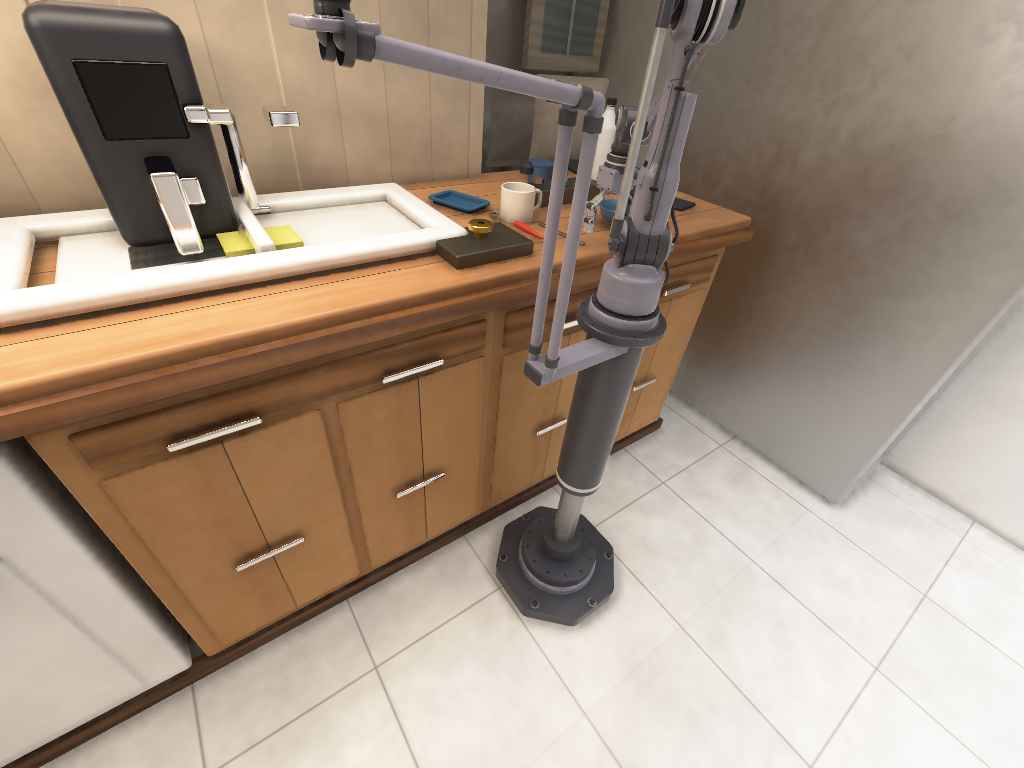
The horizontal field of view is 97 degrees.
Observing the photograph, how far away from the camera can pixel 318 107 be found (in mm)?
1125

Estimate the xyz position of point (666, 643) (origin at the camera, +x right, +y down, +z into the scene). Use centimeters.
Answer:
(43.3, 72.8, 126.0)

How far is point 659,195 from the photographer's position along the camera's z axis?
27.16 inches

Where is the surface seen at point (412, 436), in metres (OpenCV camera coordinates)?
(-0.236, 0.124, 1.065)

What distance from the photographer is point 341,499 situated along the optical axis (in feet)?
3.428

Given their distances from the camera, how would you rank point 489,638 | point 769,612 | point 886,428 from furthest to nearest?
point 886,428
point 769,612
point 489,638

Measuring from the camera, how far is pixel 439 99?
1281mm

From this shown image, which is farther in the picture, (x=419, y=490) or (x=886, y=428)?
(x=886, y=428)

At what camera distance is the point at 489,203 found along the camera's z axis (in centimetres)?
122.9

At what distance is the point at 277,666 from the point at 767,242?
1.988m

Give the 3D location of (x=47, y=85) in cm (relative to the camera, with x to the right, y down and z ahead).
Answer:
(-88.5, -56.9, 85.6)

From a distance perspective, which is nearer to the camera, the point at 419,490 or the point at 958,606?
the point at 419,490

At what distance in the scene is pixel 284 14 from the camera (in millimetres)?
994

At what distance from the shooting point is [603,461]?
3.430 ft

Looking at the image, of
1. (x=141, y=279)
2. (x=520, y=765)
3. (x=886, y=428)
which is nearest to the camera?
(x=141, y=279)

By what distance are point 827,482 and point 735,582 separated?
60.4 centimetres

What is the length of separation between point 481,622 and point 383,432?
0.650m

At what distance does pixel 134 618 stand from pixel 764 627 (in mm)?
1572

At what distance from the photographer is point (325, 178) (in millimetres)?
1223

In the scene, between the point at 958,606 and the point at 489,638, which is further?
the point at 958,606

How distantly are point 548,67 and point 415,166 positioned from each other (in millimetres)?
1336

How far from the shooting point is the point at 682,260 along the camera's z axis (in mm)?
1338

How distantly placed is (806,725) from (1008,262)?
128.0 cm
